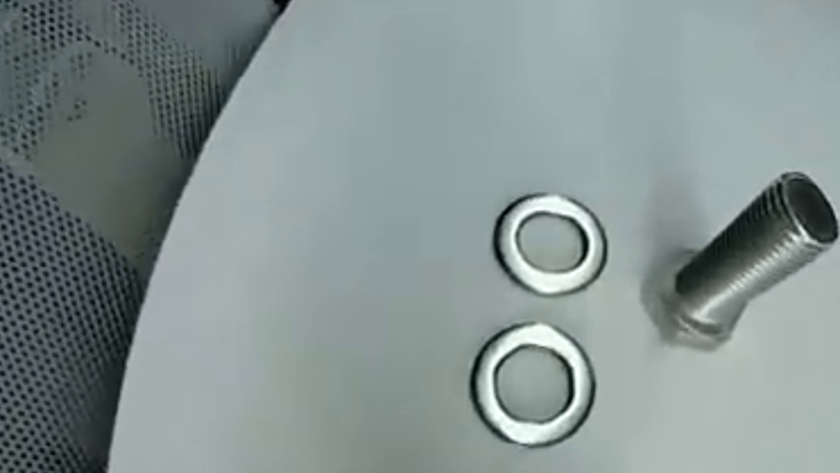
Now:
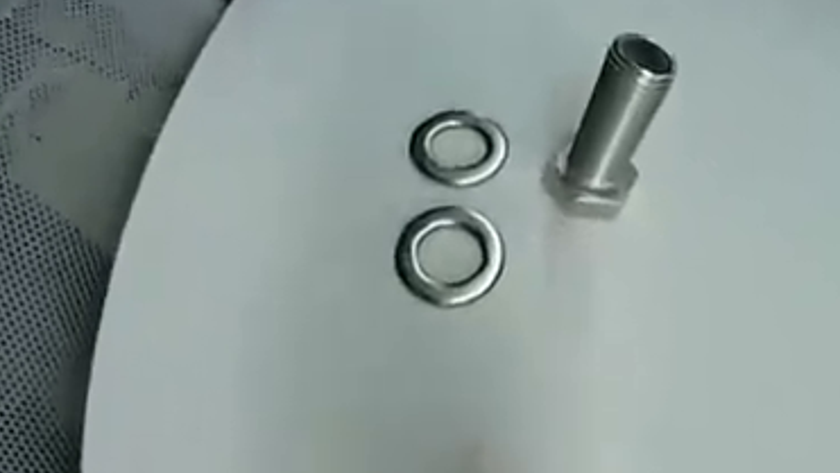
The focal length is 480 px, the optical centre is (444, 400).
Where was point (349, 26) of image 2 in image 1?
[427, 57]
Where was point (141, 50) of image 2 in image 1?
[180, 56]
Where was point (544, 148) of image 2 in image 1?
[645, 256]
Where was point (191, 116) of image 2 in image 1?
[233, 148]
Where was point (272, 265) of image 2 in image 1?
[324, 366]
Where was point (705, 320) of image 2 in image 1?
[780, 472]
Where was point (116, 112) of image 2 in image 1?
[147, 127]
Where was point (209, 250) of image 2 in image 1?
[249, 330]
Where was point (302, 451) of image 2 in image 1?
out of view
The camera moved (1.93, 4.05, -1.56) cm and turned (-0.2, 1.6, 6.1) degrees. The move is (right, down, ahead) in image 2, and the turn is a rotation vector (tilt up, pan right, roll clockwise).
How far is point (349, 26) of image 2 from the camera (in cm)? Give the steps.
Match in image 1: (427, 57)
Lens distortion: too large to triangulate
Depth by eye: about 17.7 cm
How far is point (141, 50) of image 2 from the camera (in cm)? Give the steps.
Match in image 1: (180, 56)
Lens distortion: too large to triangulate
Depth by eye: about 16.1 cm
